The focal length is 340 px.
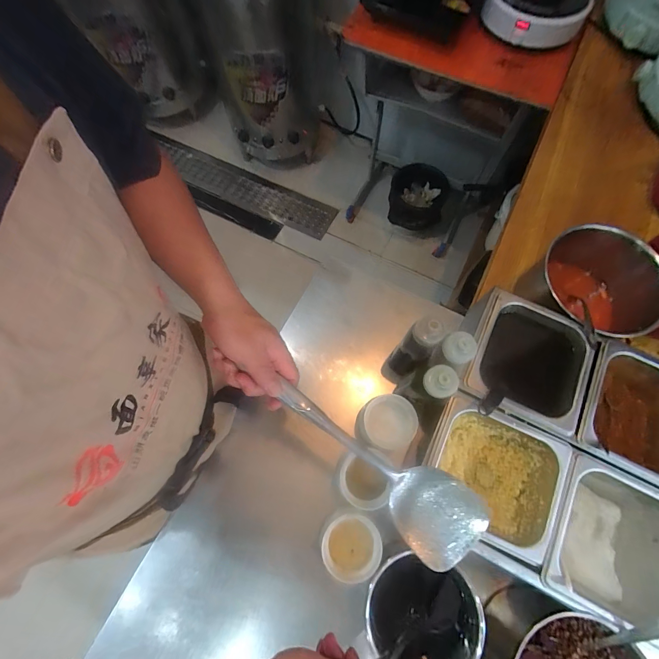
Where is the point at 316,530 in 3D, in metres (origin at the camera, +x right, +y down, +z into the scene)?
(-0.021, 0.316, 0.527)

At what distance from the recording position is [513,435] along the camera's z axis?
1.601 feet

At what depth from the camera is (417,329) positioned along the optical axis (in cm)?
45.2

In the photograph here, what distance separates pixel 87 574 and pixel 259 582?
0.912 m

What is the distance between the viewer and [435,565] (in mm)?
368

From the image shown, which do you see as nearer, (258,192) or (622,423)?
(622,423)

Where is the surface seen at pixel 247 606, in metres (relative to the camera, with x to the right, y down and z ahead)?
(-0.120, 0.408, 0.494)

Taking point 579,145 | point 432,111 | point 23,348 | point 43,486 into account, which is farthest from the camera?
point 432,111

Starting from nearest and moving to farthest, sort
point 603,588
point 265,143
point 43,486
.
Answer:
point 43,486 → point 603,588 → point 265,143

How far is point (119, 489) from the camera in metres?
0.289

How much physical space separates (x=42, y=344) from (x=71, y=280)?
42mm

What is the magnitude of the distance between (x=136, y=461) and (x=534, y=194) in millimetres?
840

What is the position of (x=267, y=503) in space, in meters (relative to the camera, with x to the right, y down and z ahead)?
(-0.101, 0.286, 0.549)

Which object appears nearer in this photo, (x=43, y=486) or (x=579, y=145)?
(x=43, y=486)

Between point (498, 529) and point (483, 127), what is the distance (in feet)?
3.698

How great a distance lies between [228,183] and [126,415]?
1.788m

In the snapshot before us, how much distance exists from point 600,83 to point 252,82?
3.778 ft

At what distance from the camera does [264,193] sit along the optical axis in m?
1.767

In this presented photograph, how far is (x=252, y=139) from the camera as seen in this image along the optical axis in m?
1.575

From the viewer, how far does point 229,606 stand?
1.622ft

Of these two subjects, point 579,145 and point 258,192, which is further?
point 258,192

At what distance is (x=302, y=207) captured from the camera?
68.44 inches

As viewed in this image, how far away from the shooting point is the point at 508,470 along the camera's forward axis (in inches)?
20.26
